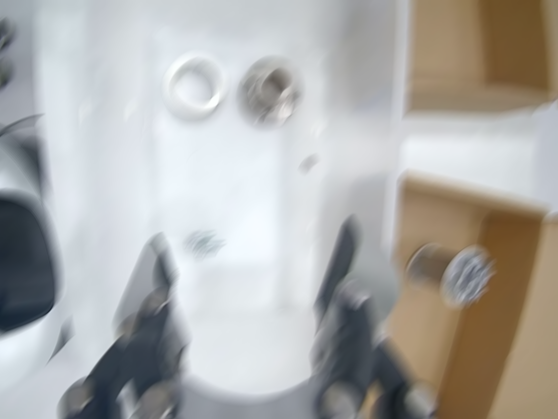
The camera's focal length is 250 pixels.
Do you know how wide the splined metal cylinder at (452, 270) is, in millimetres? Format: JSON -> {"answer_mm": 45}
